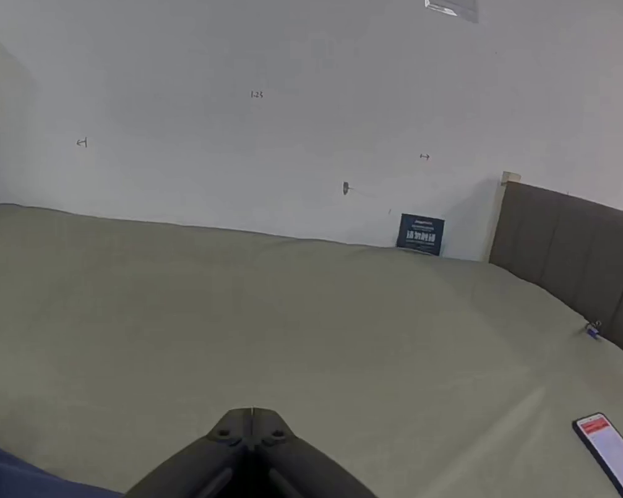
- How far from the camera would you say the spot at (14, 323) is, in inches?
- around 15.1 in
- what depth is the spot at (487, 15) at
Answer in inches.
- around 41.7 in
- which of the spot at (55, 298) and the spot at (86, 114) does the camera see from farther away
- the spot at (86, 114)
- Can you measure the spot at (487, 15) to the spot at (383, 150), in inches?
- around 28.1 in
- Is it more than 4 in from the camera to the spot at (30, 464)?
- yep
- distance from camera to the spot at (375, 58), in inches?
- around 42.7 in
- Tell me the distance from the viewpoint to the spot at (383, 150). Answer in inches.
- around 46.2 in
